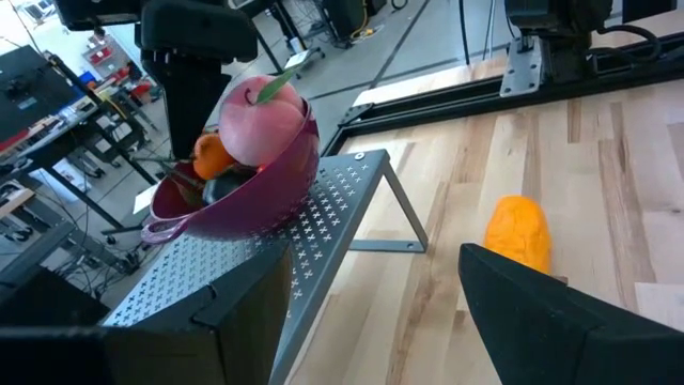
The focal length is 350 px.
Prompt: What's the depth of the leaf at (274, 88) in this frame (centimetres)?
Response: Looks like 25.6 cm.

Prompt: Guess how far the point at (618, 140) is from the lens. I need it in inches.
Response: It's about 14.5 in away.

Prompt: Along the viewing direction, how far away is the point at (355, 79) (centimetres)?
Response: The camera is 335.7 cm from the point at (355, 79).

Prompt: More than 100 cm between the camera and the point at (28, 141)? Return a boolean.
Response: True

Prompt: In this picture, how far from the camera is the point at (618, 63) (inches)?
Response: Roughly 17.0 in.

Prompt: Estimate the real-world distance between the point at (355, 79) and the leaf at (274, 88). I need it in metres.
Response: About 3.276 m.

